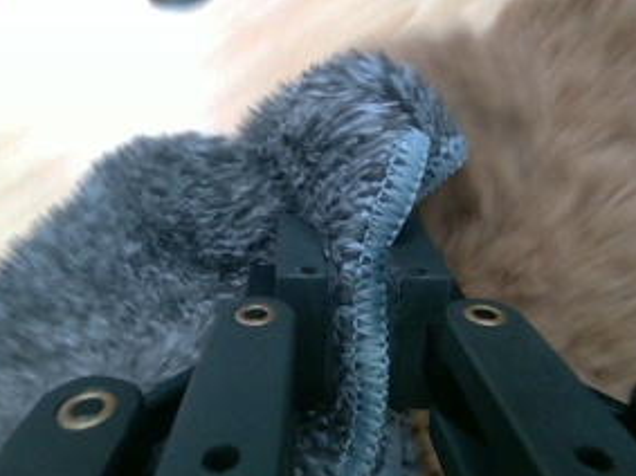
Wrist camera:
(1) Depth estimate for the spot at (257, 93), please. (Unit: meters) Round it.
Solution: 0.29
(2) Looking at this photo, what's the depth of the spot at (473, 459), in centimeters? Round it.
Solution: 7
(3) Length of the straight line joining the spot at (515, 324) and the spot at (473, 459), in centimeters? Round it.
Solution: 2
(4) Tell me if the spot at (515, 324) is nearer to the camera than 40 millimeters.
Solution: Nope
